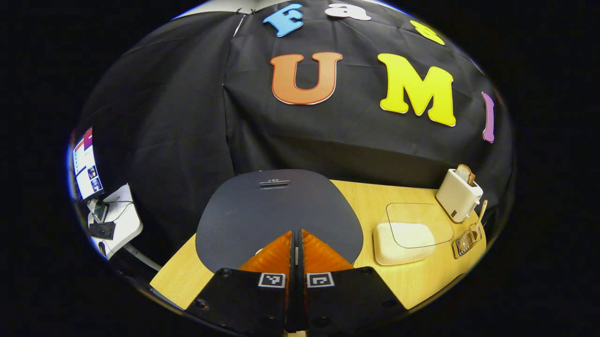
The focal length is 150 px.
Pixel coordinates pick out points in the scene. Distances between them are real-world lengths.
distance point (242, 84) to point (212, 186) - 60cm
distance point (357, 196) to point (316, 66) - 58cm
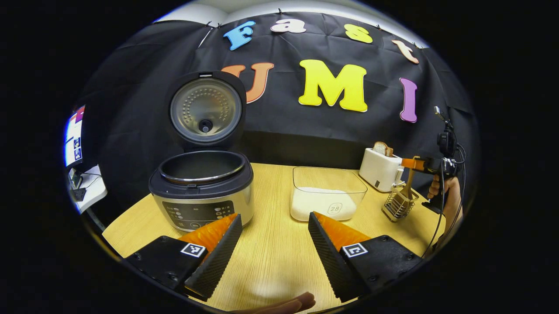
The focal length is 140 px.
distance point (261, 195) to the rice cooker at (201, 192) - 26cm
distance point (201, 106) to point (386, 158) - 62cm
